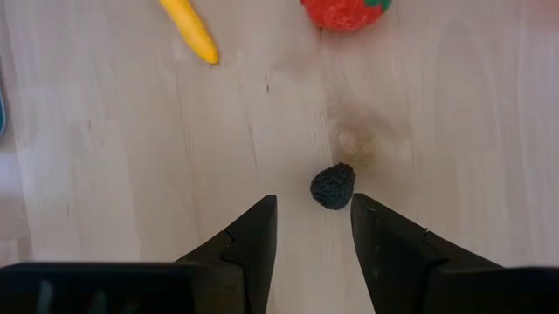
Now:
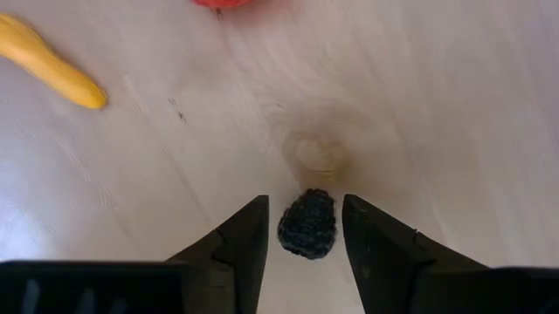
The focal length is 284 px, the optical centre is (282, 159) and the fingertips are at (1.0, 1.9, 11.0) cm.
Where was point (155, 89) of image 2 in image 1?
[256, 64]
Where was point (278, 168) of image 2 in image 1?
[322, 144]
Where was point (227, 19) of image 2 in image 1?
[323, 38]
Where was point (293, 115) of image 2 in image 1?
[345, 112]
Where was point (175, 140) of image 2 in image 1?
[256, 104]
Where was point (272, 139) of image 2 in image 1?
[325, 123]
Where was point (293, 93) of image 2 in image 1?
[350, 97]
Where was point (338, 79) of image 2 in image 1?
[382, 96]
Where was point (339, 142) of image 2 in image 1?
[369, 139]
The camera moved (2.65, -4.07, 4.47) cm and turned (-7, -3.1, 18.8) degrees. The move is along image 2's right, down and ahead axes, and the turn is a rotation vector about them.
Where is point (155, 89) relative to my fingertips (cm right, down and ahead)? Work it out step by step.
In image 1: (256, 64)
Lens distortion: small
Without the rotation = (256, 64) rotated by (7, 3.1, -18.8) degrees = (234, 37)
Disparity in x = 234 - 155 = 79 px
Pixels from centre = 234 - 282 = -48 px
Depth = (focal length · move right - pixels from centre · move ahead) / disparity = (284 · 2.65 - (-48) · 4.47) / 79 = (752.6 - (-214.56)) / 79 = 967.16 / 79 = 12.2 cm
Right of the camera = (x - centre x) · depth / focal length = (155 - 282) · 12.2 / 284 = -5.5 cm
Down from the camera = (y - centre y) · depth / focal length = (89 - 159) · 12.2 / 284 = -3.0 cm
Offset = (right, down, depth) - fingertips = (-5.5, -3.0, 12.2) - (1.0, 1.9, 11.0) = (-6.5, -4.9, 1.2) cm
If I closed now, would that point be between the fingertips? no
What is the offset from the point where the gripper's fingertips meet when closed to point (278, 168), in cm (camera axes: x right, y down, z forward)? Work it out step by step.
In image 1: (322, 144)
Lens distortion: small
Without the rotation = (322, 144) rotated by (7, 3.1, -18.8) degrees = (325, 94)
Disparity in y = 94 - 168 = -74 px
Pixels from centre = 94 - 159 = -65 px
Depth = (focal length · move down - pixels from centre · move ahead) / disparity = (284 · (-4.07) - (-65) · 4.47) / (-74) = (-1155.88 - (-290.55)) / (-74) = -865.33 / (-74) = 11.7 cm
Right of the camera = (x - centre x) · depth / focal length = (278 - 282) · 11.7 / 284 = -0.2 cm
Down from the camera = (y - centre y) · depth / focal length = (168 - 159) · 11.7 / 284 = 0.4 cm
Offset = (right, down, depth) - fingertips = (-0.2, 0.4, 11.7) - (1.0, 1.9, 11.0) = (-1.2, -1.5, 0.7) cm
If I closed now, would that point be between the fingertips? maybe
